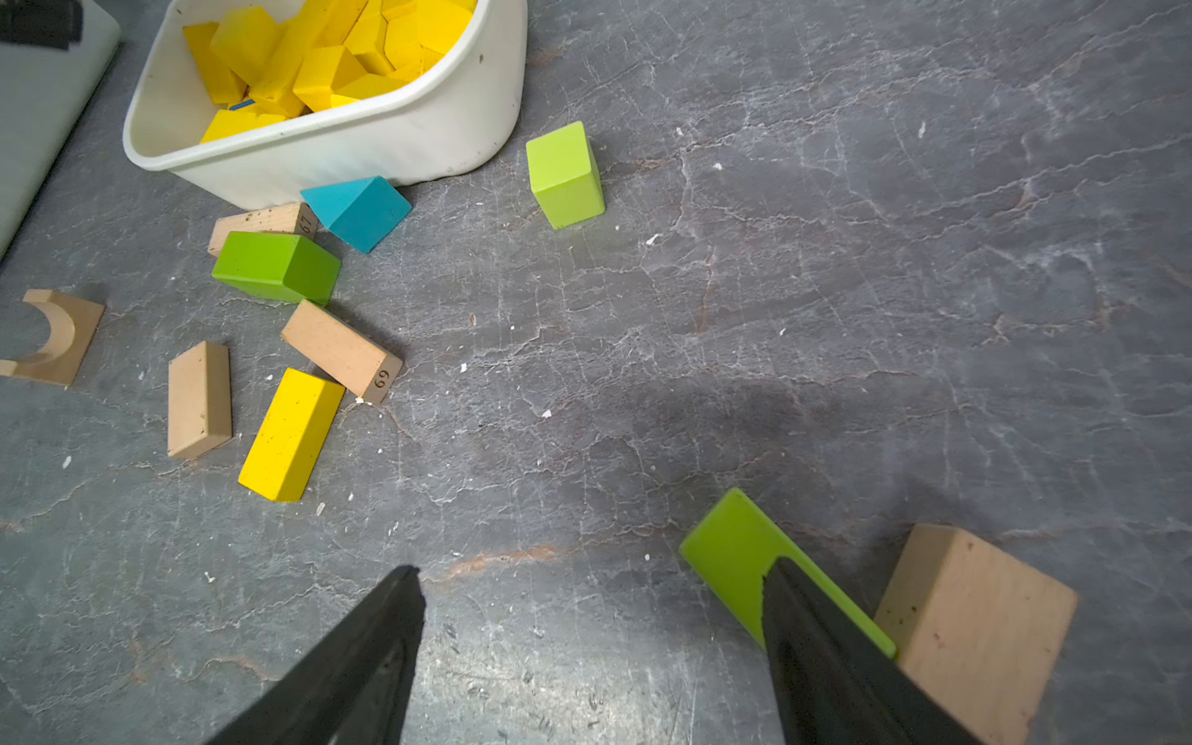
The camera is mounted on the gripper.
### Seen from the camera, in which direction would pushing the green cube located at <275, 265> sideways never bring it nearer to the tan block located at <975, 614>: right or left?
Left

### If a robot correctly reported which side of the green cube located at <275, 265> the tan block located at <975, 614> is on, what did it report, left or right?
Right

